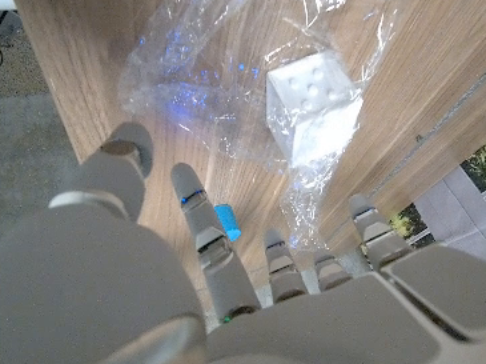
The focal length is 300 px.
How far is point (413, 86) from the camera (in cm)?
32.5
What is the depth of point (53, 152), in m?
0.986
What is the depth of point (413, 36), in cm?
25.9
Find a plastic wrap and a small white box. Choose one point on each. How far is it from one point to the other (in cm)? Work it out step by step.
Plastic wrap: at (237, 26), depth: about 18.5 cm
Small white box: at (314, 102), depth: about 20.9 cm
Difference in the image plane: about 6.4 cm
Depth difference = 20.9 - 18.5 = 2.4 cm
Total distance = sqrt(difference in the image plane^2 + depth difference^2) = sqrt(6.4^2 + 2.4^2) = 6.8 cm
